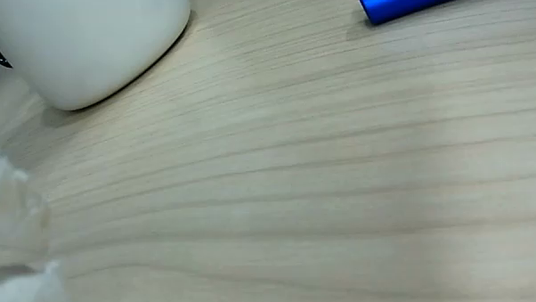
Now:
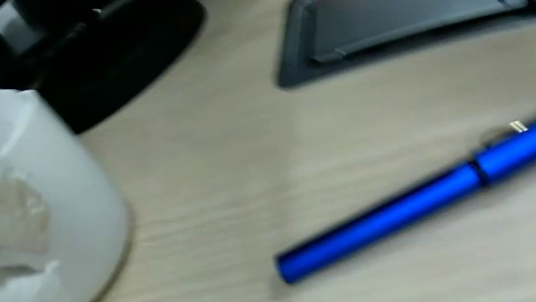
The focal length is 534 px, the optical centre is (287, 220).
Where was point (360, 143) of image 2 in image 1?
out of view
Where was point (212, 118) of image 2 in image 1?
out of view
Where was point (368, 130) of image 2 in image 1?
out of view
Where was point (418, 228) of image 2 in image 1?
out of view
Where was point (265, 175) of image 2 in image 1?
out of view
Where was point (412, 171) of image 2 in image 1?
out of view
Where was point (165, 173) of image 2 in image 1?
out of view
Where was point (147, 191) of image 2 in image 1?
out of view
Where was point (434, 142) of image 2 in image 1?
out of view
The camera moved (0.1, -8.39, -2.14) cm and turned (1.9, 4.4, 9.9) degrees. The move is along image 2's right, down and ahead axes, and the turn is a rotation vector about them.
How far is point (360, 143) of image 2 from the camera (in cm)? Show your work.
In image 1: out of view, so can't triangulate
Depth by eye ≈ 19.8 cm
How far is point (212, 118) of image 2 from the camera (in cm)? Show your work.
In image 1: out of view, so can't triangulate
Depth by eye ≈ 26.0 cm
